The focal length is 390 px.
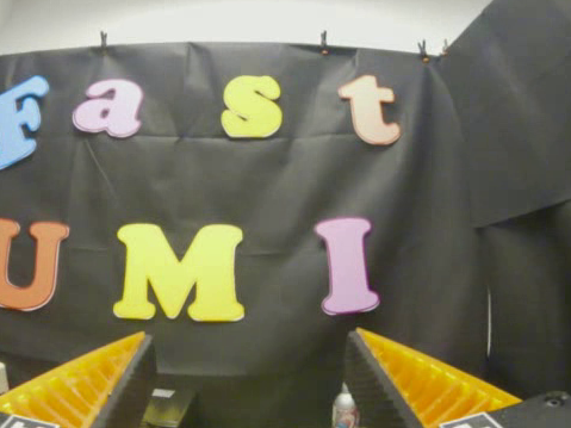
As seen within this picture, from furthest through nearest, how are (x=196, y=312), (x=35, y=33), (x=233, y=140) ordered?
(x=35, y=33) > (x=233, y=140) > (x=196, y=312)

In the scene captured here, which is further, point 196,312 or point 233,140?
point 233,140

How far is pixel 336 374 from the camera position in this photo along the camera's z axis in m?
0.963

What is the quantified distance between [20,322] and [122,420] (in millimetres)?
1097

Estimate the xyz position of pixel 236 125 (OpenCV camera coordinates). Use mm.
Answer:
(-146, -303, 1140)

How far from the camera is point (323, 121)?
117.6 cm

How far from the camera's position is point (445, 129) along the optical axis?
1.204m

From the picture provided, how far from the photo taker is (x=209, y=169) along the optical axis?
109.3cm

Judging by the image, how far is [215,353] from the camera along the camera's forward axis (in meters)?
0.945

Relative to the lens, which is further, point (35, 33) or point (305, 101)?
point (35, 33)

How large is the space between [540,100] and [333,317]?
2.873ft

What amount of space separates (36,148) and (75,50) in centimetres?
46.2

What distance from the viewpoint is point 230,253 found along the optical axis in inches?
40.67

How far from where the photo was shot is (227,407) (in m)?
0.906

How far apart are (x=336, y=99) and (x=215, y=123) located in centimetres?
40.6

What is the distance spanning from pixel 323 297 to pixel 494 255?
0.523 metres

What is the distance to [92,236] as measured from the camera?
993 millimetres

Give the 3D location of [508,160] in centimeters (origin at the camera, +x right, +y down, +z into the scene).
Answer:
(64.7, -15.9, 96.7)

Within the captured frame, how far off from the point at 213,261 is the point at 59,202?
0.511 metres

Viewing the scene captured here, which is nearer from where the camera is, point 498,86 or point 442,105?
point 498,86

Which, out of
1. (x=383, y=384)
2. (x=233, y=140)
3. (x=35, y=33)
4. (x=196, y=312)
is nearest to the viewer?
(x=383, y=384)

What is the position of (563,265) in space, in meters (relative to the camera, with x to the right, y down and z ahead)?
(0.683, 0.156, 0.750)

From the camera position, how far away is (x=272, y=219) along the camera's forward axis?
1.071m
